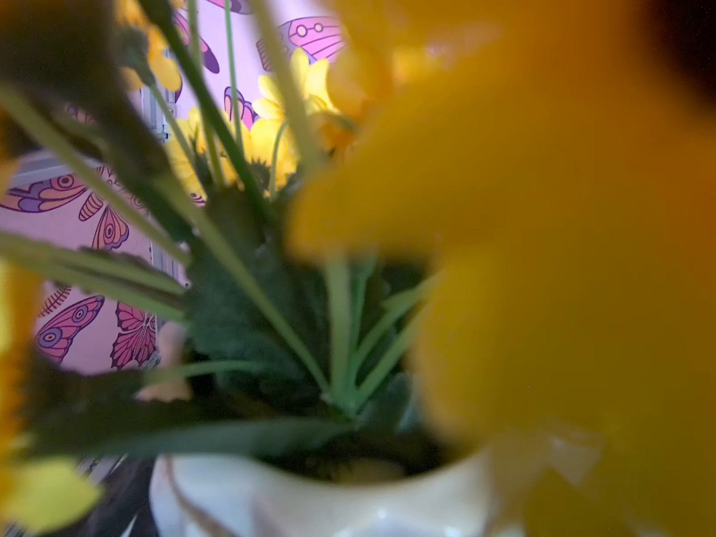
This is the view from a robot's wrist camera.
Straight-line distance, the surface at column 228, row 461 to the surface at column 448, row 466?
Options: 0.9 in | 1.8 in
1.8 in
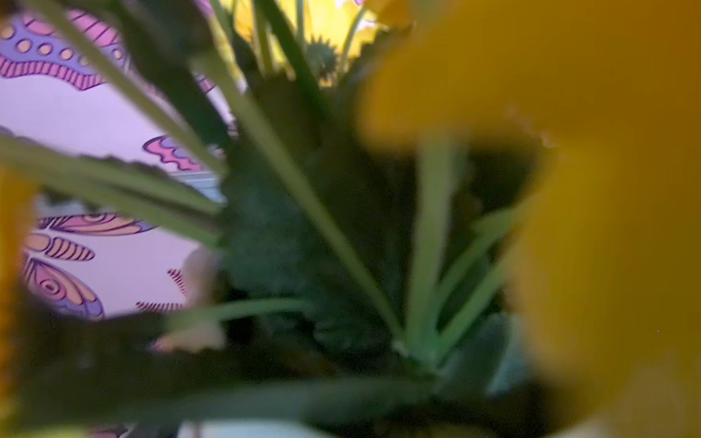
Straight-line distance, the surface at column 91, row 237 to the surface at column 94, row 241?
0.2 in
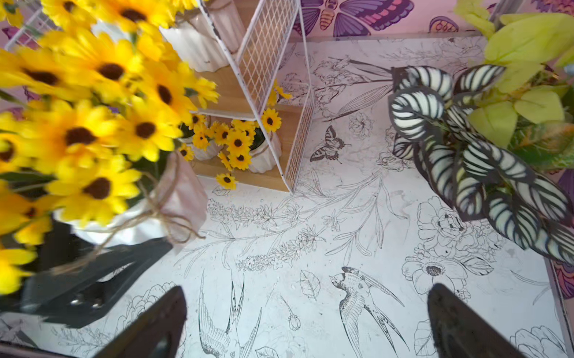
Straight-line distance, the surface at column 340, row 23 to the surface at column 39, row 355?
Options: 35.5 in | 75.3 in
35.5 in
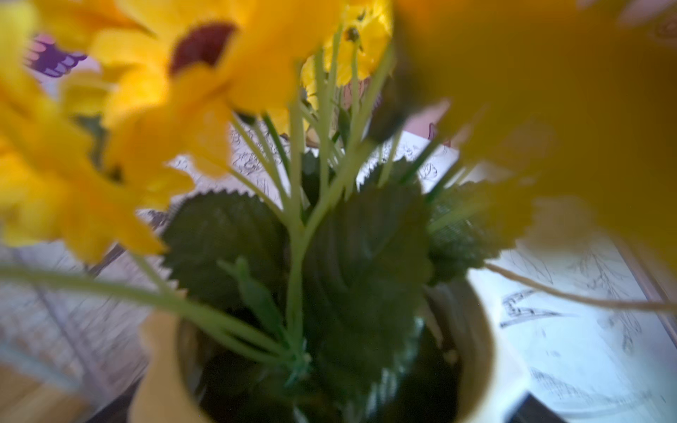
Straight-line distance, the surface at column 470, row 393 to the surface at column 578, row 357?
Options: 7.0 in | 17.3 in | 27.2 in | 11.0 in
7.0 in
